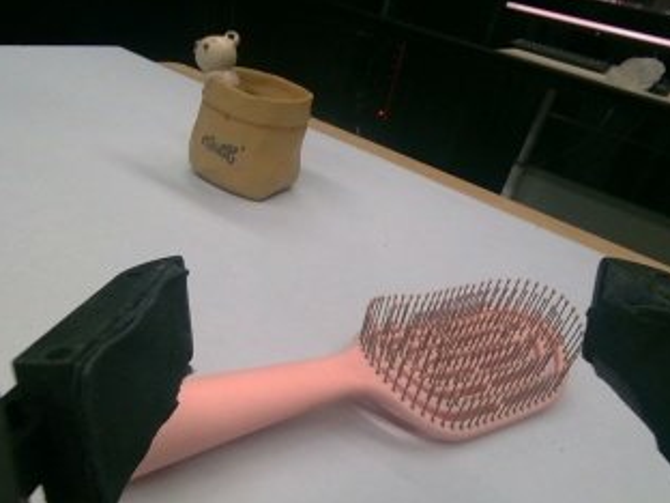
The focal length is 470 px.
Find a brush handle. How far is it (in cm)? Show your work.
Location: (232, 403)
Edge pixels: (231, 373), (253, 431)
Apparent span = sqrt((253 - 231)**2 + (431 - 373)**2) = 62 px
True span ~ 2.3 cm
Depth = focal length * true span / apparent span = 470 * 2.3 / 62 = 17.4 cm
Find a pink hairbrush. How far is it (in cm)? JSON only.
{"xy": [460, 355], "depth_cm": 23.0}
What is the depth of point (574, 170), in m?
1.717
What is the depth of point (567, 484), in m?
0.193
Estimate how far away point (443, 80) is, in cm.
178.0
